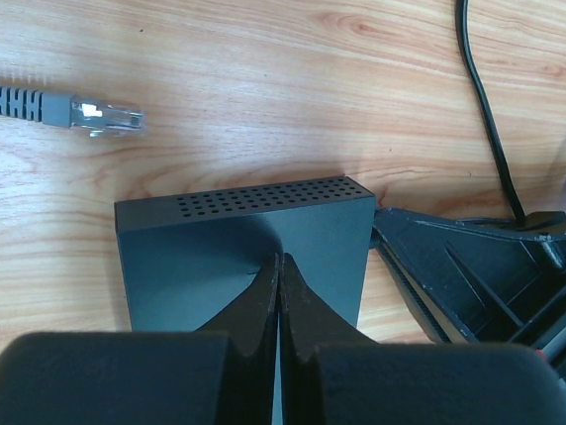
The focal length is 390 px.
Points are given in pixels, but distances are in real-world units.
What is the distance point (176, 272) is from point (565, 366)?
166mm

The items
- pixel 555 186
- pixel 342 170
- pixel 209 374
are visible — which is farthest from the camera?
pixel 555 186

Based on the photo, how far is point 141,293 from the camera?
0.139 meters

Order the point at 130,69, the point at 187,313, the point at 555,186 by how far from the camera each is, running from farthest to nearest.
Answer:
1. the point at 555,186
2. the point at 187,313
3. the point at 130,69

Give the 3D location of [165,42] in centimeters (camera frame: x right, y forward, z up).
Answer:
(-3.9, 12.7, 5.7)

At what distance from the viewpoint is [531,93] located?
7.96 inches

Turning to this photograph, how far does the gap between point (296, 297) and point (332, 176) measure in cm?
8.8

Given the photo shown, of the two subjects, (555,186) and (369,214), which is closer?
(369,214)

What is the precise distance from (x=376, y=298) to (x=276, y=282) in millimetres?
131

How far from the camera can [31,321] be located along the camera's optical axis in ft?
0.492

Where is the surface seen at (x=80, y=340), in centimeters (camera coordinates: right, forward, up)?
(-1.7, 3.3, -1.1)

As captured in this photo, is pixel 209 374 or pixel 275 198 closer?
pixel 209 374

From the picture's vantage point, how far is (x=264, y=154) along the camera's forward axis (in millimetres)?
159

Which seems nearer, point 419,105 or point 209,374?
point 209,374

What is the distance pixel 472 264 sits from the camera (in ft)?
0.589

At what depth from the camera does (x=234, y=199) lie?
0.151m

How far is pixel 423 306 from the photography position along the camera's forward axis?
0.616 feet

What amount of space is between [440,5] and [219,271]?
142 millimetres

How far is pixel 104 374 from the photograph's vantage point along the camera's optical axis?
0.103ft

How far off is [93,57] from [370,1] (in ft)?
0.338

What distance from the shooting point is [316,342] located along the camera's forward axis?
0.229 ft

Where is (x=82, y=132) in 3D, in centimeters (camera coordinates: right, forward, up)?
(-6.8, 12.9, 2.7)

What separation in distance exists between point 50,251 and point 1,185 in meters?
0.029
